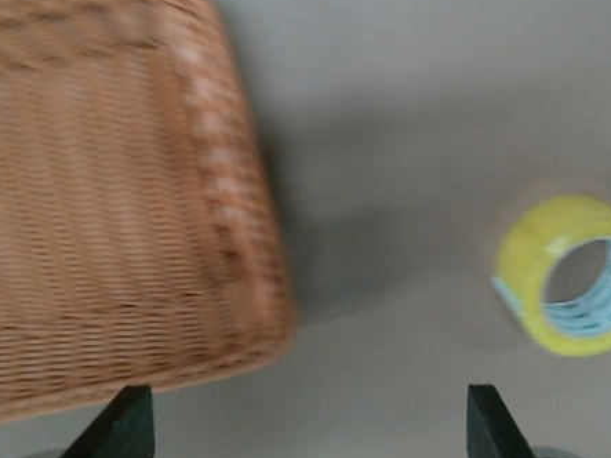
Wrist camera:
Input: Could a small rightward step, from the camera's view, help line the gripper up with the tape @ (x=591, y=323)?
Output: yes
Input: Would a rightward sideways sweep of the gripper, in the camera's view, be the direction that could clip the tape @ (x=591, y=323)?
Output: yes
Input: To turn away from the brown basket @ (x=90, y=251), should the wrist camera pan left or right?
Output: right
